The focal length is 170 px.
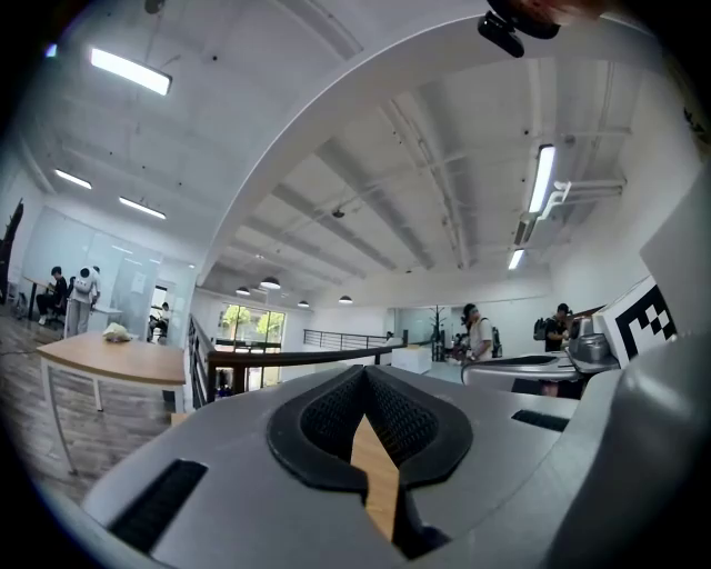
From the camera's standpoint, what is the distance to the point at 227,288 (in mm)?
5164

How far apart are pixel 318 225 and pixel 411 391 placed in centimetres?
419.5

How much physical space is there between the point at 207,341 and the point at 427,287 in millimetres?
5617

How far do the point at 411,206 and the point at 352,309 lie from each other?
14.929 ft

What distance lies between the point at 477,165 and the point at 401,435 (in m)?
3.03

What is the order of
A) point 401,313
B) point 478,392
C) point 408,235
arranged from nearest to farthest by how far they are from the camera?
point 478,392, point 408,235, point 401,313

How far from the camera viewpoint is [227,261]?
194.06 inches

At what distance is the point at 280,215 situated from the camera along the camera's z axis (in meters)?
3.53

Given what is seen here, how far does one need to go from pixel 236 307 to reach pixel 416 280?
653.6 cm

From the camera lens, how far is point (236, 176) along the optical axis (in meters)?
2.25

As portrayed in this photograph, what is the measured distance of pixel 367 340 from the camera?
19.358 ft

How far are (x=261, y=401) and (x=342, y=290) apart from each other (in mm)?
6909

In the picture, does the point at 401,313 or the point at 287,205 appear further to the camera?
the point at 401,313

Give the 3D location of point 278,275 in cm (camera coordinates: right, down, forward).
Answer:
(-305.9, -33.1, 604.8)

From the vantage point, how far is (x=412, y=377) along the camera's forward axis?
88 mm

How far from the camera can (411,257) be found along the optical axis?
5.21 metres

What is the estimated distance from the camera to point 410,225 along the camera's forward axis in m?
3.65

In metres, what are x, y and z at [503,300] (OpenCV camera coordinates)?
(4.320, 0.504, 4.070)

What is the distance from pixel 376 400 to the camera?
0.09 meters

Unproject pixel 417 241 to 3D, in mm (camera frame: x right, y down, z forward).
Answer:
(1573, -1128, 4295)

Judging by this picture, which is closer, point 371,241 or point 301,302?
point 371,241

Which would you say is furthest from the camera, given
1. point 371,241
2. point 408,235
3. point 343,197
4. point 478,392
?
point 371,241
